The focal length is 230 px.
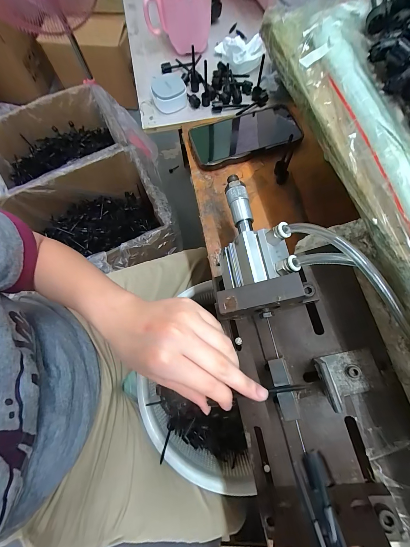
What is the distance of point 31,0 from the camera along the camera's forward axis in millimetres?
645

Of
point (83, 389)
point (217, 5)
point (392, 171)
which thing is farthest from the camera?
point (217, 5)

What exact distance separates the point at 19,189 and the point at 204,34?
0.604 metres

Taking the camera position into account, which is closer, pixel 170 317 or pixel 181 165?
pixel 170 317

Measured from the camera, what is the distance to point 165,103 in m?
0.379

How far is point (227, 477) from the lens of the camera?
15.55 inches

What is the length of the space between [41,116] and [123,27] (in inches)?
20.88

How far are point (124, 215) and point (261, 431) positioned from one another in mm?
754

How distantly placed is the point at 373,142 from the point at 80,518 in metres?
0.545

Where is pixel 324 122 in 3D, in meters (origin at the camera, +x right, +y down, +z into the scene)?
(0.105, -0.132, 0.205)

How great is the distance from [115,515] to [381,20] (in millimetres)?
649

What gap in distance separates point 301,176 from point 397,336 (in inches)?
9.67

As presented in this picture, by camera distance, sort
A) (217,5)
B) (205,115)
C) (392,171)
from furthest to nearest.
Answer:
(217,5)
(205,115)
(392,171)

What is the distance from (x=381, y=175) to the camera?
0.564ft

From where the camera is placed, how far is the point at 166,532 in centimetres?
36.3

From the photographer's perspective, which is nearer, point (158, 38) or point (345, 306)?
point (345, 306)

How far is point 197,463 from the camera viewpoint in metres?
0.408

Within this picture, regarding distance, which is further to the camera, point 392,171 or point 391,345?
point 391,345

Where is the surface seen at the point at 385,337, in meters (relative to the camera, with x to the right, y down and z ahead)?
(0.176, 0.063, 0.229)

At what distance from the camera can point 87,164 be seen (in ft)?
2.293

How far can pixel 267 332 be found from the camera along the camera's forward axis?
248 millimetres

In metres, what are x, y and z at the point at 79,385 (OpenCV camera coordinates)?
(-0.176, 0.158, 0.330)

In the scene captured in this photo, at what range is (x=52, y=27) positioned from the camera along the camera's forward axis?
702 mm
